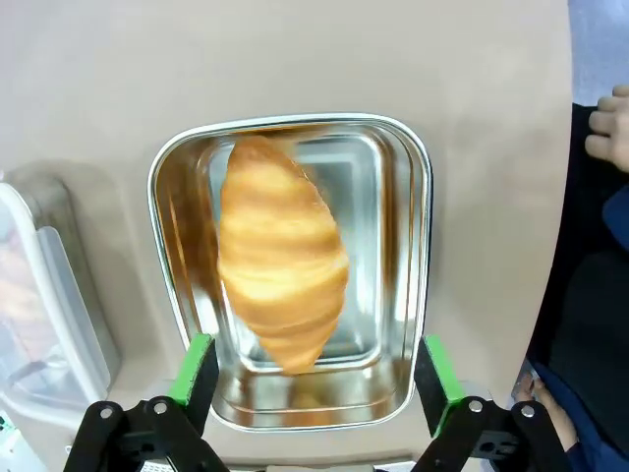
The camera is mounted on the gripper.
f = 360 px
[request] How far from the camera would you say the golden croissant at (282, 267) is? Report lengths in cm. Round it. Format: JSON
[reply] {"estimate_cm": 17}
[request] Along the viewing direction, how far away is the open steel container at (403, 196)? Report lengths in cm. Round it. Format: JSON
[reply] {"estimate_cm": 18}
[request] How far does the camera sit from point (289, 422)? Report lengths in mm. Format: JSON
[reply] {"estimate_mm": 211}
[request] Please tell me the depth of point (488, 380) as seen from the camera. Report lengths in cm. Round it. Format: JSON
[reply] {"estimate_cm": 27}
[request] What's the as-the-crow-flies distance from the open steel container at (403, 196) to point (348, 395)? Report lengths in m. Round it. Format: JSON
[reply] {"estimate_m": 0.14}
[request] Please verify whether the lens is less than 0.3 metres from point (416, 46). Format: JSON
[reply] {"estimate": true}
